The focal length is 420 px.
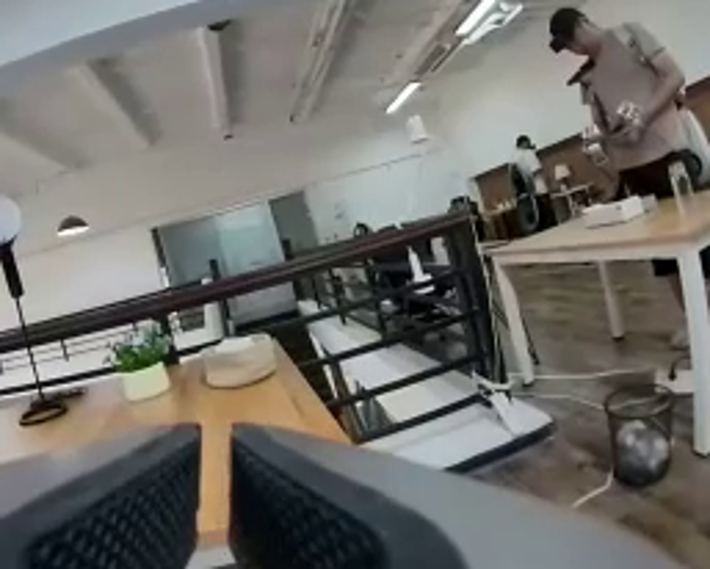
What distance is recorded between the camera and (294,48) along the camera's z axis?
499.2 centimetres

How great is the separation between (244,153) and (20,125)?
361.1cm

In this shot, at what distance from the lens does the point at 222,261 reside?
6.721 meters

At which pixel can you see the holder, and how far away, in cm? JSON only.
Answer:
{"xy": [238, 363], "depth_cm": 97.2}

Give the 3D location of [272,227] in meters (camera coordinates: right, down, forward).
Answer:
(-1.364, -0.946, 6.948)

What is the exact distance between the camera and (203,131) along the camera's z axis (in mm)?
6428

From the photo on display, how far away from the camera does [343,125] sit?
7040mm

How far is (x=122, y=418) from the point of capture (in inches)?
35.27

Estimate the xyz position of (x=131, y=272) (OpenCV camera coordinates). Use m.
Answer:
(-3.569, -0.137, 6.106)

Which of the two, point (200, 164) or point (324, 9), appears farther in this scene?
point (200, 164)

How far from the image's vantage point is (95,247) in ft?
19.404

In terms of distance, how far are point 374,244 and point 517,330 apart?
1.098 metres

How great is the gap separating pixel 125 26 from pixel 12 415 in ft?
5.343

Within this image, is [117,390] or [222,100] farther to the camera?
[222,100]

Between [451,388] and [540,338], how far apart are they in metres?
1.091

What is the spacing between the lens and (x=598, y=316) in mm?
3146

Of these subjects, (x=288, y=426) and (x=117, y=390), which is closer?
(x=288, y=426)

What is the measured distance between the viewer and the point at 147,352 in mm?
1028
